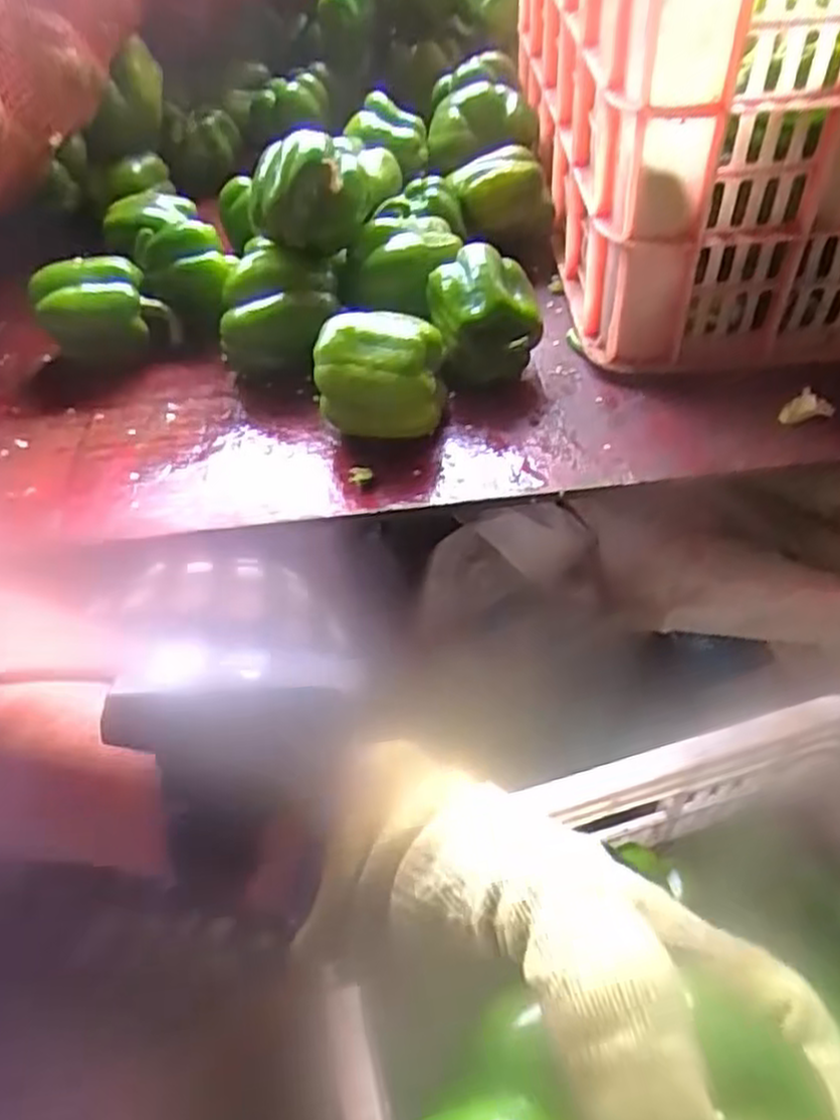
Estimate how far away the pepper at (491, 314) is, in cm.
56.1
